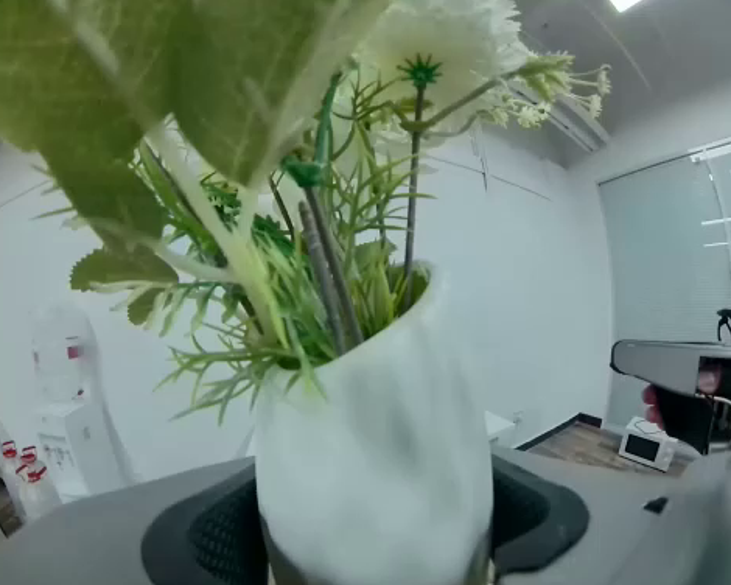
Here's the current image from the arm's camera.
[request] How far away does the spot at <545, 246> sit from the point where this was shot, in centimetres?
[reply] 198cm
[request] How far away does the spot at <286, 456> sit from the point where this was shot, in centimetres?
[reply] 6cm
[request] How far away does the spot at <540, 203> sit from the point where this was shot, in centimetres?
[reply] 204cm
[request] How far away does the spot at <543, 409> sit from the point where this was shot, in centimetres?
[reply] 177cm
